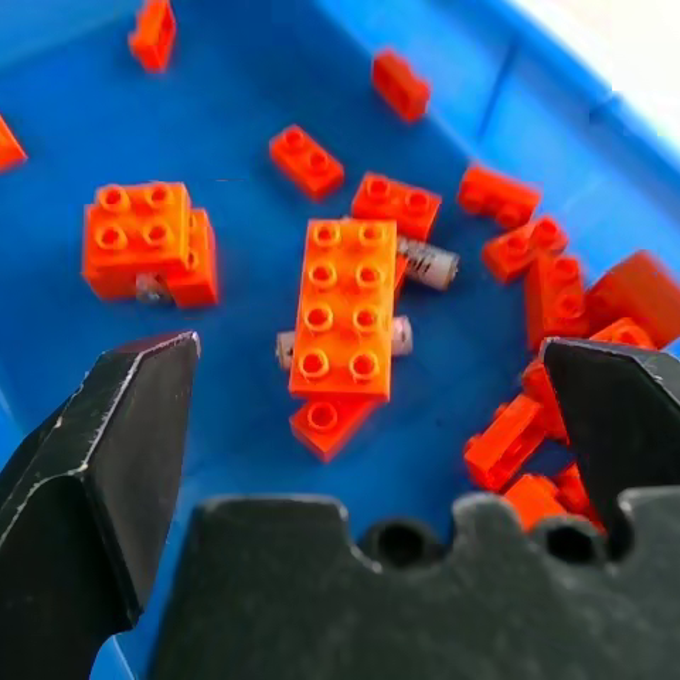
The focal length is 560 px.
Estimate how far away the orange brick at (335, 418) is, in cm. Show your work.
Real size ≈ 1.6 cm
Endpoints: (315, 400), (352, 434)
Apparent size = √((352 − 315)² + (434 − 400)²) = 50 px
Distance = focal length × real size ÷ apparent size = 560 × 1.6 ÷ 50 = 17.9 cm
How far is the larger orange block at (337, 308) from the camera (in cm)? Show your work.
Real size ≈ 2.9 cm
Endpoints: (299, 306), (391, 312)
Apparent size = √((391 − 299)² + (312 − 306)²) = 92 px
Distance = focal length × real size ÷ apparent size = 560 × 2.9 ÷ 92 = 17.7 cm
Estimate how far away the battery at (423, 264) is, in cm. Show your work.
Real size ≈ 1.4 cm
Endpoints: (418, 281), (430, 245)
Apparent size = √((430 − 418)² + (281 − 245)²) = 38 px
Distance = focal length × real size ÷ apparent size = 560 × 1.4 ÷ 38 = 20.6 cm
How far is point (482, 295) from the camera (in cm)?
21.0
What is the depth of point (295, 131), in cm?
23.2
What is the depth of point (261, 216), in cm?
22.7
